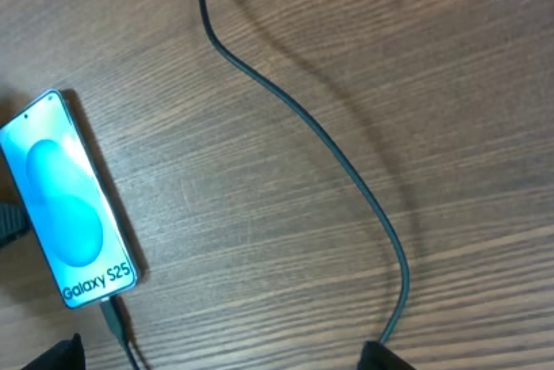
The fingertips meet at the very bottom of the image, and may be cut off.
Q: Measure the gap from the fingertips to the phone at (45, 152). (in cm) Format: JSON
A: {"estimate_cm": 25.5}
